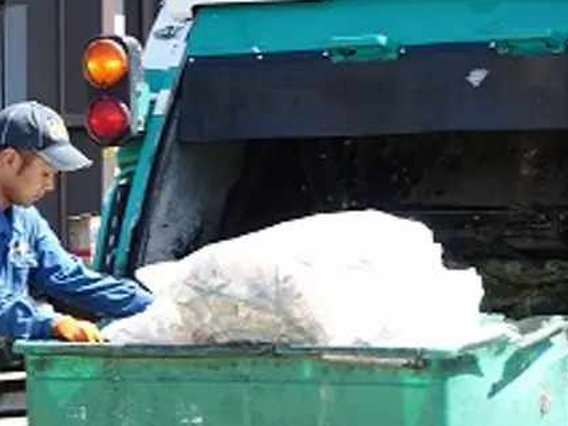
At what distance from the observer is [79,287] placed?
27.9 ft

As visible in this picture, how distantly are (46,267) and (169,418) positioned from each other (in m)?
1.55

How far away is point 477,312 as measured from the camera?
7327 mm

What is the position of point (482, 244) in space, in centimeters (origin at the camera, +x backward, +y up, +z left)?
(-974, -9, -57)

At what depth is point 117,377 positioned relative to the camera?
23.3 feet

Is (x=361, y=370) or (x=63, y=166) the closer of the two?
(x=361, y=370)

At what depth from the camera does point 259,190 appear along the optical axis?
979 centimetres

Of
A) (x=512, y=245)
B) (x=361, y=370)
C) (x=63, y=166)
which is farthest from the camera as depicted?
(x=512, y=245)

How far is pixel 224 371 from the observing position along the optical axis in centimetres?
698

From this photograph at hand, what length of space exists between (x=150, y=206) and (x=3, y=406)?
2.80m

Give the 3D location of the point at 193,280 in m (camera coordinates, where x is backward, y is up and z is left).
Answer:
(-7.14, -0.14, 0.19)

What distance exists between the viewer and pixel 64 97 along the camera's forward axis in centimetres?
1815

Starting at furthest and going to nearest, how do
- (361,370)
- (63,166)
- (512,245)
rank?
(512,245) → (63,166) → (361,370)

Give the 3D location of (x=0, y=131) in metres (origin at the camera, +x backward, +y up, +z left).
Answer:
(-8.23, 0.19, 0.68)

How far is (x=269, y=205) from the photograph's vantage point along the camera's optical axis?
32.2 ft

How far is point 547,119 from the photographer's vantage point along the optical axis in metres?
8.87

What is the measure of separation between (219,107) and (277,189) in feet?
2.51

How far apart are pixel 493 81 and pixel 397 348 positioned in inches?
89.7

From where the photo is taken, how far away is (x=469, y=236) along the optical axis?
384 inches

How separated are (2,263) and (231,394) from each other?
143 centimetres

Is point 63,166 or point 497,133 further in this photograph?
point 497,133

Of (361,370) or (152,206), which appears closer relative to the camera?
(361,370)

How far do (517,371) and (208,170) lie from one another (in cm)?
255
